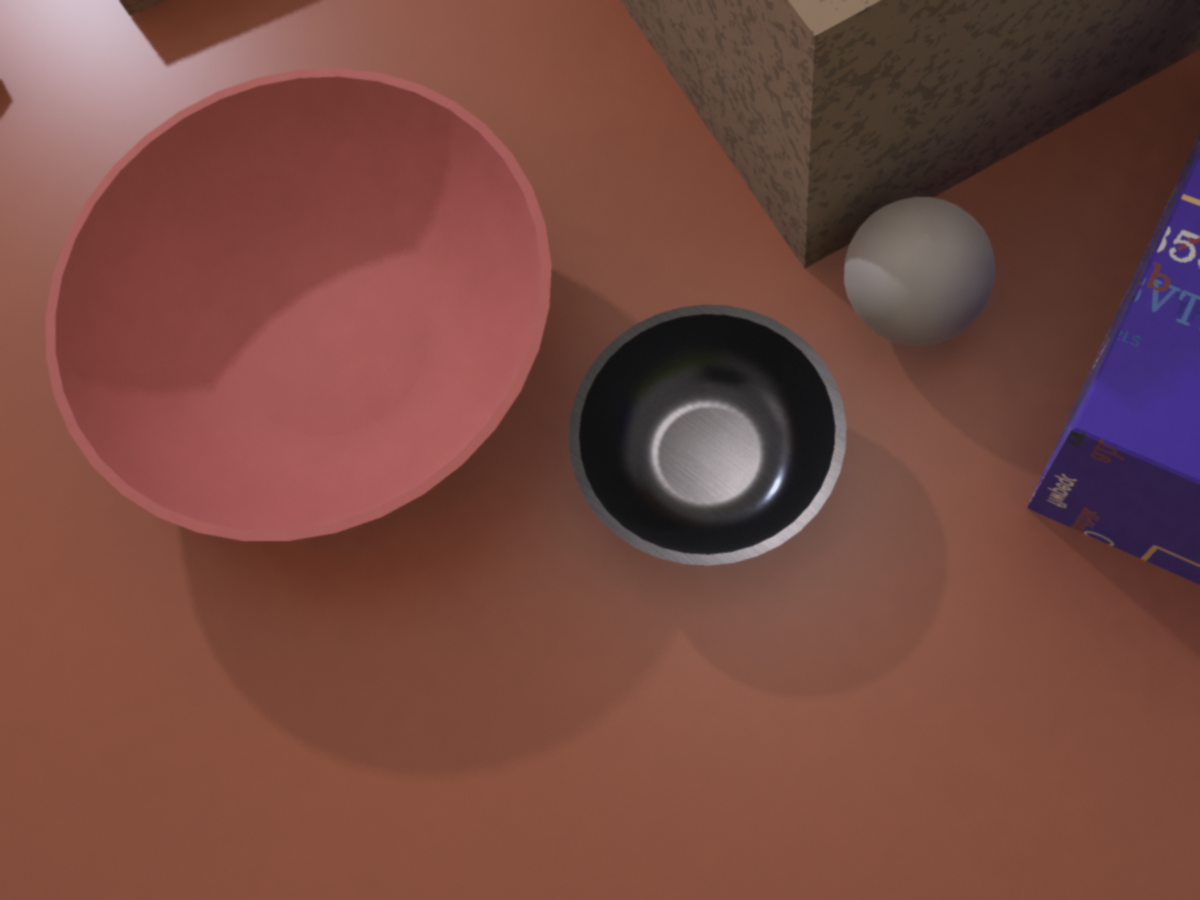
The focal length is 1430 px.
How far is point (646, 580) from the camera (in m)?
0.415
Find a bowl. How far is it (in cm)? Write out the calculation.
Location: (707, 434)
Opposite edges: (584, 496), (830, 373)
Span in pixels = sqrt((830 - 584)^2 + (496 - 373)^2) = 275 px
Real span ≈ 7.8 cm
Distance from the camera = focal length * real span / span in pixels = 1430 * 7.8 / 275 = 40.6 cm
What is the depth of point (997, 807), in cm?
38.3
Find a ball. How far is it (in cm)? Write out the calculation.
Location: (919, 271)
Opposite edges: (844, 271), (994, 271)
Span in pixels = 994 - 844 = 150 px
Real span ≈ 4.1 cm
Distance from the camera = focal length * real span / span in pixels = 1430 * 4.1 / 150 = 39.1 cm
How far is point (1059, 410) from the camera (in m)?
0.418
